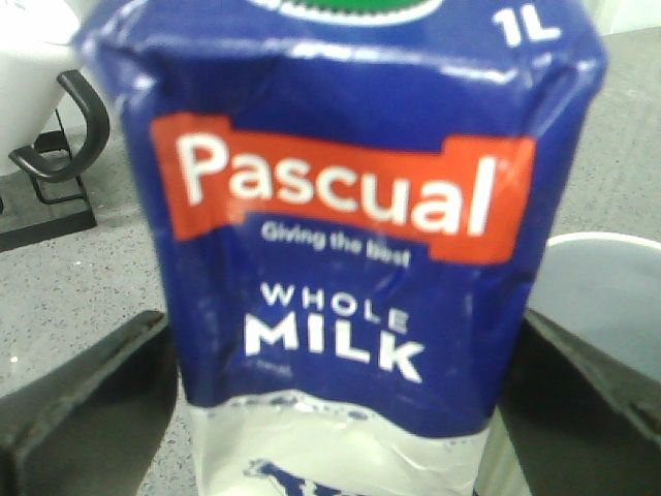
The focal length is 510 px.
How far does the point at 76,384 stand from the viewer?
0.073 metres

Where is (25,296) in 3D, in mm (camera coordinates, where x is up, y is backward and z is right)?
(-40, -289, -173)

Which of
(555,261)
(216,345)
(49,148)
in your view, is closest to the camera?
(216,345)

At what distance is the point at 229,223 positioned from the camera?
75mm

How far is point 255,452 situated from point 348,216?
56 mm

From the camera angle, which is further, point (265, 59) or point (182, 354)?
point (182, 354)

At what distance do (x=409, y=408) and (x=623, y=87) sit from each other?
59.1 centimetres

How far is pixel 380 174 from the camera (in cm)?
6.6

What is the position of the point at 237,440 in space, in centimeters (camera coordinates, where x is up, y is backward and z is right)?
(-4.1, -9.8, -1.8)

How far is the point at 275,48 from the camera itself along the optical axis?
6.1cm

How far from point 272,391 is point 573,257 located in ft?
0.447

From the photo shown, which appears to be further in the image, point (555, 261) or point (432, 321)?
point (555, 261)

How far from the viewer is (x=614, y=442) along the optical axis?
71mm

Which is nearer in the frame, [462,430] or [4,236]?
[462,430]

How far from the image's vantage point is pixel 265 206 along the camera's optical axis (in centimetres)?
7.2

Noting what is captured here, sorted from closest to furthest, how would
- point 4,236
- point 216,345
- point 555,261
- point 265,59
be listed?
point 265,59 → point 216,345 → point 555,261 → point 4,236

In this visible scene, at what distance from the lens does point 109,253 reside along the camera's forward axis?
0.320 metres

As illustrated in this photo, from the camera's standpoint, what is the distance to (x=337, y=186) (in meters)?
0.068

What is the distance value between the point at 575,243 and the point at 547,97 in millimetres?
137

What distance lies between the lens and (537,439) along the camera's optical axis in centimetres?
8.8

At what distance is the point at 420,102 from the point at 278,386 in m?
0.056

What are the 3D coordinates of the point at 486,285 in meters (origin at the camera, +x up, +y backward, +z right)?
(-0.009, -0.073, 0.022)
